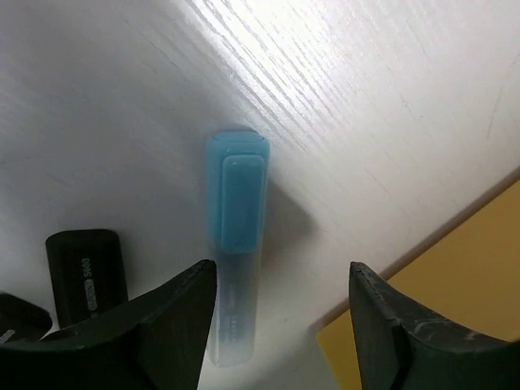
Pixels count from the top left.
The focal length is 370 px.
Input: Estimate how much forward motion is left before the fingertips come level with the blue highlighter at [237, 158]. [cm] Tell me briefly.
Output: About 1.7 cm along the axis.
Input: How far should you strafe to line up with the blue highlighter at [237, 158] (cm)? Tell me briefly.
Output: That's 1.4 cm left.
